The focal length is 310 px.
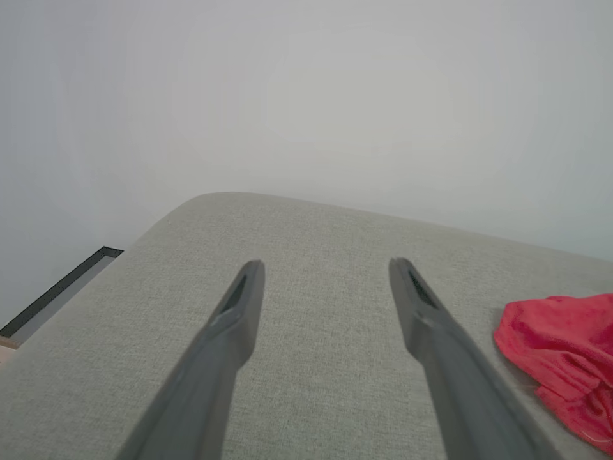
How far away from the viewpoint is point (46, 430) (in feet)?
0.654

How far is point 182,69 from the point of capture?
0.545 m

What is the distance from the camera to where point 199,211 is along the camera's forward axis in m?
0.418

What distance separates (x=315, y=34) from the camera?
18.77 inches

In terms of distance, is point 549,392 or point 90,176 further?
point 90,176

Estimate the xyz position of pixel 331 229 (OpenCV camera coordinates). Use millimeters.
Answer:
(31, -1, 387)

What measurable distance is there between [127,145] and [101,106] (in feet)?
0.272

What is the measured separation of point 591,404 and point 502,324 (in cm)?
8.0

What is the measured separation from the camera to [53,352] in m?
0.243

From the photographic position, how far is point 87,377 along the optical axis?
22.8 cm

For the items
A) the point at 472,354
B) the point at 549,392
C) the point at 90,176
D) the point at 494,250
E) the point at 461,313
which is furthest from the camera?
the point at 90,176

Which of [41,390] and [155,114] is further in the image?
[155,114]

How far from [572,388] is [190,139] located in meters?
0.652

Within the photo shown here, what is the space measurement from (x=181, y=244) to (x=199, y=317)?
0.115 m

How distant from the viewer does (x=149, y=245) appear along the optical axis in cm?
35.4

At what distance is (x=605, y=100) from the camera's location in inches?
17.77

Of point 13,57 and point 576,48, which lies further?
point 13,57

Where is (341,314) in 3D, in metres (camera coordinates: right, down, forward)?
(0.032, 0.075, 0.276)

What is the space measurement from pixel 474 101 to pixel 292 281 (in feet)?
1.410

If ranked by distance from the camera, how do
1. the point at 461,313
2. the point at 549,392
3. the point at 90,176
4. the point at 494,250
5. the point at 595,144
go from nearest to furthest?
the point at 549,392, the point at 461,313, the point at 494,250, the point at 595,144, the point at 90,176

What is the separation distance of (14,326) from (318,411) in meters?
0.727

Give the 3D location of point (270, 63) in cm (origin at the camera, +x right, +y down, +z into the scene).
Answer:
(-6.0, -27.7, 51.4)

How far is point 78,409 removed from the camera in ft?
0.690
